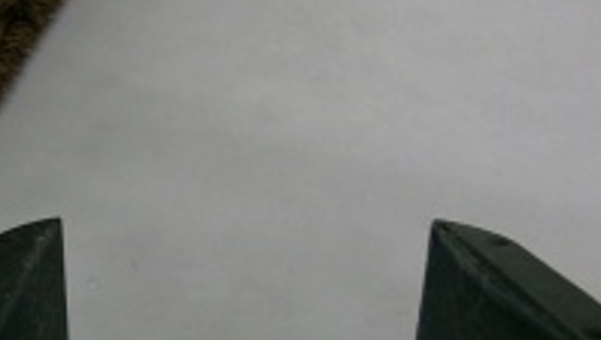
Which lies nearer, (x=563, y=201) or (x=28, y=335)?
(x=28, y=335)

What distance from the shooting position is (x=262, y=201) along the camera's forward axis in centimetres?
15.3

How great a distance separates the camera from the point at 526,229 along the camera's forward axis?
6.25 inches

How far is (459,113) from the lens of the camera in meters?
0.18

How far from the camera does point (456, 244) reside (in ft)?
0.29

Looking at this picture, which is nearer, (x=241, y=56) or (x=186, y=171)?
(x=186, y=171)

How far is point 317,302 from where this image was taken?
13.7cm

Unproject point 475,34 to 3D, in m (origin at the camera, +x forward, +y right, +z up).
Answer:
(0.205, 0.049, 0.038)

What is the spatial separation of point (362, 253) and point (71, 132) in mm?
76

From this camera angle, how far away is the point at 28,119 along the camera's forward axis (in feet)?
0.52

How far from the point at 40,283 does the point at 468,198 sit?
0.11 meters

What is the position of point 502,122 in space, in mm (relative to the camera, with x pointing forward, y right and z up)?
(181, 50, 12)

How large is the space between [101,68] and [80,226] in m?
0.05

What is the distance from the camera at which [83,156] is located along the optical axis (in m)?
0.15

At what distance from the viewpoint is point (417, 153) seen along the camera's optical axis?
6.69 inches

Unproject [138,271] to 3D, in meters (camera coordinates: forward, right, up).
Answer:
(0.135, -0.034, -0.021)

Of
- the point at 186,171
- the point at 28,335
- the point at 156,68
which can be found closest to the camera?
the point at 28,335

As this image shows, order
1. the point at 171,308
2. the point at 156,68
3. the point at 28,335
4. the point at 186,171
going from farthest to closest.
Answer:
the point at 156,68 > the point at 186,171 > the point at 171,308 > the point at 28,335

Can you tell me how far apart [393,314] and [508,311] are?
0.205 ft

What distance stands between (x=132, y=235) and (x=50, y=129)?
0.04 metres

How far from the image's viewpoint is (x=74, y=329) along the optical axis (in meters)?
0.12

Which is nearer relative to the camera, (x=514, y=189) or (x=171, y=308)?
(x=171, y=308)

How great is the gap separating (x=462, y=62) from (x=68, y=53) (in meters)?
0.11
